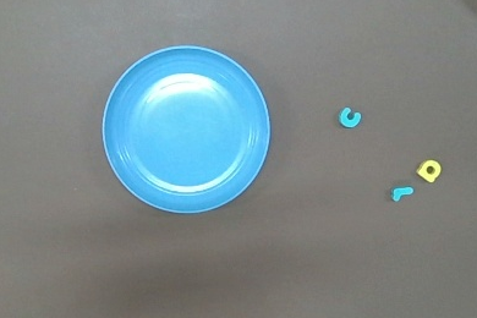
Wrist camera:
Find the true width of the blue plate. ~7.8 inches
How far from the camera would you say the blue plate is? ~22.7 inches
